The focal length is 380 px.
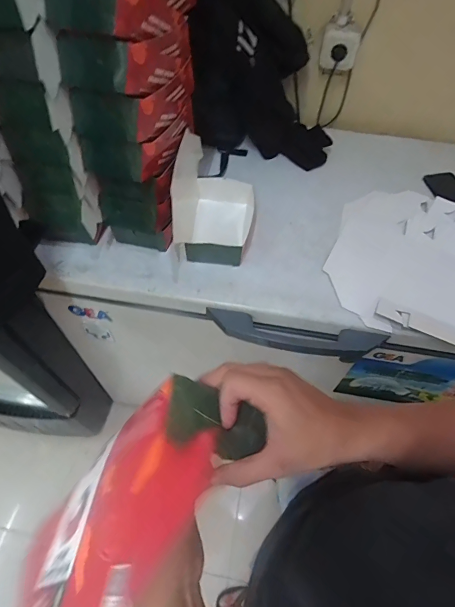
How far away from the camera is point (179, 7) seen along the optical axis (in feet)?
1.807

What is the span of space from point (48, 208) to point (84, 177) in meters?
0.121

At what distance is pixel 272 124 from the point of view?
880 millimetres

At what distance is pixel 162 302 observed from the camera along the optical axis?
2.441 feet

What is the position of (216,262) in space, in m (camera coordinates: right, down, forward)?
(-0.021, -0.082, 0.743)

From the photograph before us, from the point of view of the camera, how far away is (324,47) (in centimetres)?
86.5

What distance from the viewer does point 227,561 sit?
1167 millimetres

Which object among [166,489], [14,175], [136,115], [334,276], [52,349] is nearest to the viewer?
[166,489]

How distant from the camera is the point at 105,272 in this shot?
74.6 cm

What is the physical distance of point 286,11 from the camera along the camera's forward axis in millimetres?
835

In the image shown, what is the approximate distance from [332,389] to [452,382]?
0.911ft

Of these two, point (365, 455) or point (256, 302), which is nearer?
point (365, 455)

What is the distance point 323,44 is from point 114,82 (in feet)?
1.946

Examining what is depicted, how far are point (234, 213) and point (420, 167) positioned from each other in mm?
484

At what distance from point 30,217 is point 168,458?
1.948ft

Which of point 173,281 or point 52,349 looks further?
point 52,349

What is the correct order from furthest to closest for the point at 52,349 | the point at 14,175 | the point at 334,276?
the point at 52,349 > the point at 334,276 > the point at 14,175

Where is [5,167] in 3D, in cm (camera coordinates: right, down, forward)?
(-37.3, -22.9, 63.3)

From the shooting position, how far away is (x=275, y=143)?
35.87 inches

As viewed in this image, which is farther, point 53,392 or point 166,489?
point 53,392

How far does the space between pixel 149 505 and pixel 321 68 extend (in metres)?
0.987

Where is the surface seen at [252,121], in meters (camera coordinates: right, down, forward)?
(0.058, -0.423, 0.875)

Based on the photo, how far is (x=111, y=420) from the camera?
1457mm
